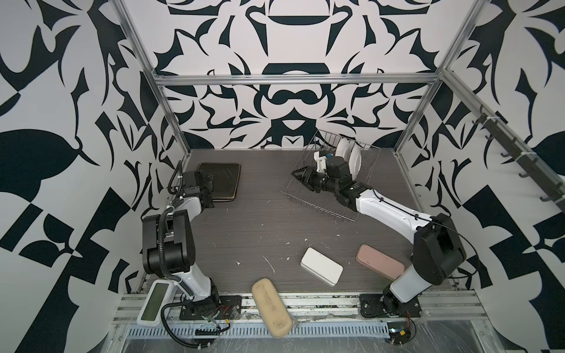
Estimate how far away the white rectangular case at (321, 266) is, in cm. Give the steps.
Endpoints: (303, 256), (339, 277)
True size: about 14.3 cm
Size in pixels = sqrt((339 - 303)^2 + (277 - 256)^2) = 42 px
Focal length: about 220 px
Depth = focal length * true size / size in pixels = 220 * 14.3 / 42 = 74.9 cm
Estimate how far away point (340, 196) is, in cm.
65.5
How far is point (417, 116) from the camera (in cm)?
110.3
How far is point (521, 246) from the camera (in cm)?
62.5
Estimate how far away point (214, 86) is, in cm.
99.5
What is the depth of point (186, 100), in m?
1.052
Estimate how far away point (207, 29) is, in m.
0.826
